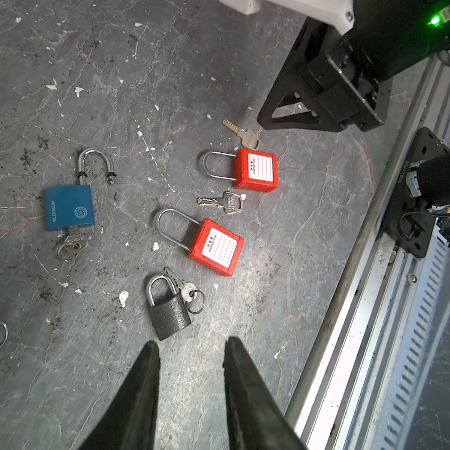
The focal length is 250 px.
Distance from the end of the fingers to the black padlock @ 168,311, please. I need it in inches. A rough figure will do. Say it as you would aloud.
five inches
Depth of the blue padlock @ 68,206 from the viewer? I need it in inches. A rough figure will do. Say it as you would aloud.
nine inches
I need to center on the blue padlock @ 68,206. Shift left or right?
left
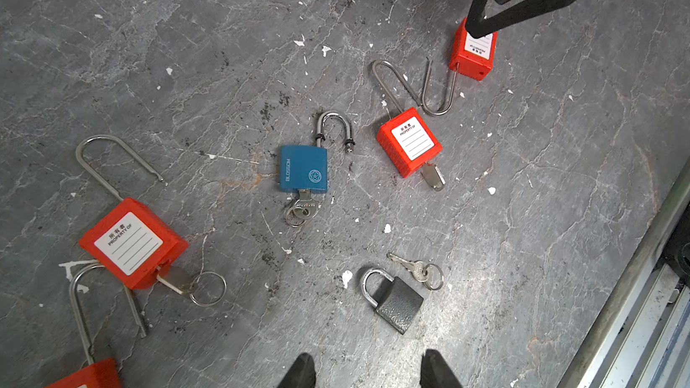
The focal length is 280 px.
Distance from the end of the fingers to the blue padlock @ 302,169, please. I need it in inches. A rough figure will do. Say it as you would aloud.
six inches
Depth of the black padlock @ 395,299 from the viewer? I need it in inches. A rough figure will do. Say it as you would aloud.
nine inches
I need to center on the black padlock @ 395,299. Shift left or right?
right
